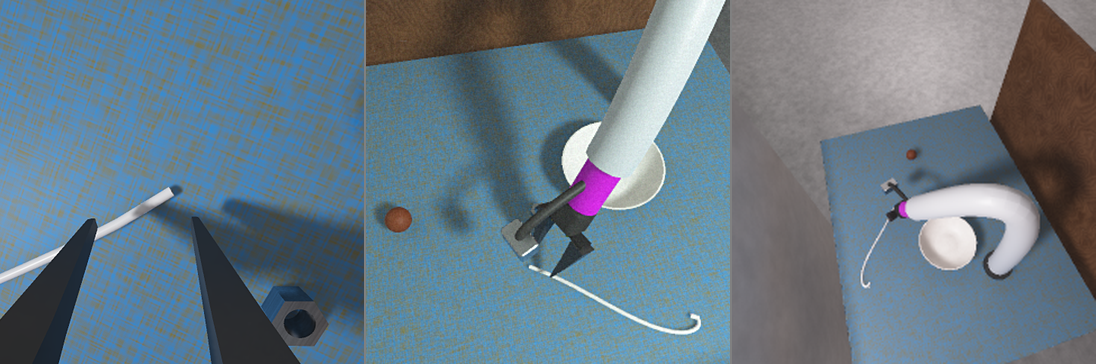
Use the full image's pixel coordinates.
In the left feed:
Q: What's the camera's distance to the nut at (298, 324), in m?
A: About 0.122 metres.
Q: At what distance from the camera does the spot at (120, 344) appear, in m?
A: About 0.126 metres.
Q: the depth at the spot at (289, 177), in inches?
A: About 4.8 inches.
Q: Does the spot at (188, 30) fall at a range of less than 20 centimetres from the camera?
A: Yes.
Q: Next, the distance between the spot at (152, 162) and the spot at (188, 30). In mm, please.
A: About 79 millimetres.
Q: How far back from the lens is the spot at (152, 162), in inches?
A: About 4.7 inches.
